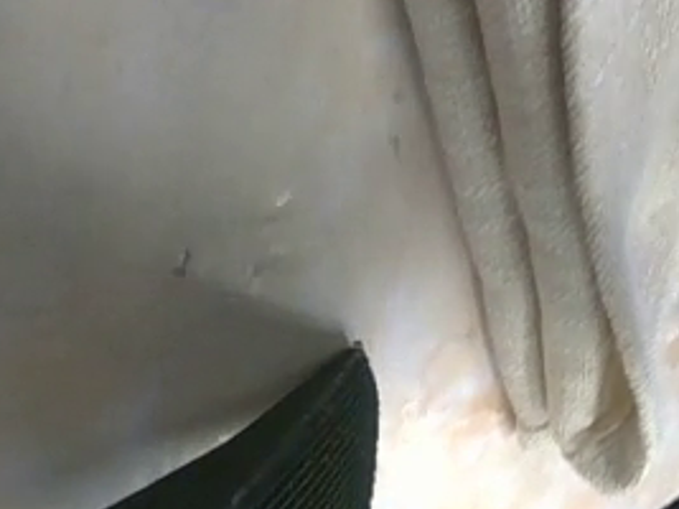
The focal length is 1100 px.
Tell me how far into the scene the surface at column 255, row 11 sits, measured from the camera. 114 millimeters
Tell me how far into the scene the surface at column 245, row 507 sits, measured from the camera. 95 millimeters
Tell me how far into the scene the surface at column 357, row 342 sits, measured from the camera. 152 millimeters
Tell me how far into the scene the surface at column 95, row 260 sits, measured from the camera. 116 millimeters
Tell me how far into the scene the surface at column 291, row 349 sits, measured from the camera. 143 millimeters
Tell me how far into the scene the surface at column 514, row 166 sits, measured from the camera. 143 millimeters
